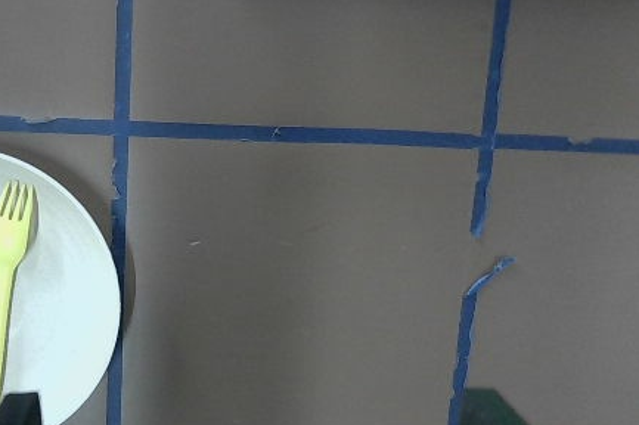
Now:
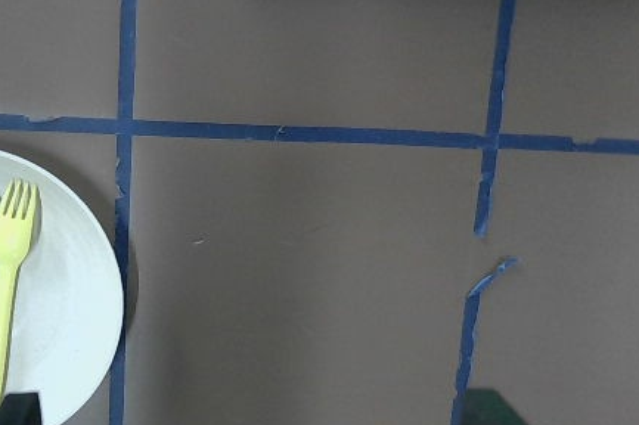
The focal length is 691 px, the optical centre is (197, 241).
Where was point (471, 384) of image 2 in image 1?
[469, 384]
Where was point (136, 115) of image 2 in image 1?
[132, 117]
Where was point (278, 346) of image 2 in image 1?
[275, 346]
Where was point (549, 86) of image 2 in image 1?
[545, 86]
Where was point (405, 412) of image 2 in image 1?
[402, 412]
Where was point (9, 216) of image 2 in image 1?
[6, 217]
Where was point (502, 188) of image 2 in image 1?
[499, 188]
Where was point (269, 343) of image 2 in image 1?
[266, 343]
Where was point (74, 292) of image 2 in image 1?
[71, 294]
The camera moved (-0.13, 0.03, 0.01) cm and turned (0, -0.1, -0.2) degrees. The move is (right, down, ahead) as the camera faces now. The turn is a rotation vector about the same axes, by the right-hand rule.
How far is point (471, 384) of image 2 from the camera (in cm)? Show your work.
Match in image 1: (469, 384)
Lens distortion: small
Corrected for the turn = (469, 384) rotated by (0, 0.1, 0.2) degrees = (470, 385)
Disparity in x = 470 - 471 = -1 px, too small to triangulate
Estimated depth ≈ 48.3 cm
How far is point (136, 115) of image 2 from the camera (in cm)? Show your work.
Match in image 1: (132, 117)
Lens distortion: small
Corrected for the turn = (132, 117) rotated by (0, 0.1, 0.2) degrees = (134, 117)
Disparity in x = 134 - 136 = -2 px, too small to triangulate
Estimated depth ≈ 44.3 cm
